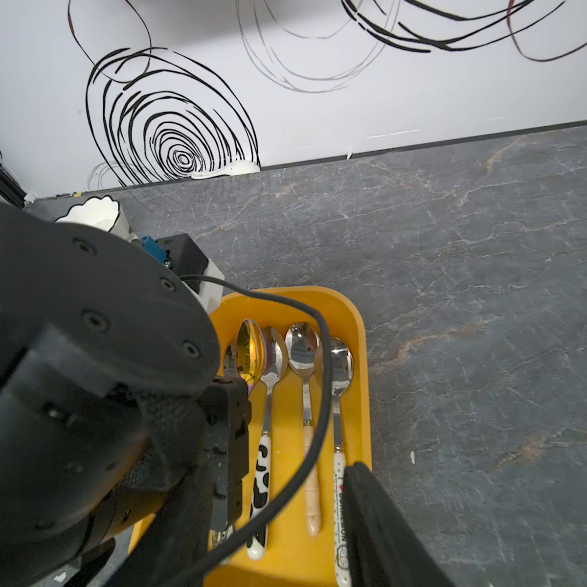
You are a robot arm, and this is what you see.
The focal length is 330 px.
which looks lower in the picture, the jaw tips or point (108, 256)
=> the jaw tips
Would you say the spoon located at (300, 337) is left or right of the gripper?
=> right
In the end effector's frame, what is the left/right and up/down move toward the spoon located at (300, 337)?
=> right: 2.2 cm, then down: 9.4 cm
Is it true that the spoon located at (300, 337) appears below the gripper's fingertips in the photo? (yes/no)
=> no
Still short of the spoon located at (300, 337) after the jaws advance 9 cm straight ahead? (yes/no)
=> yes
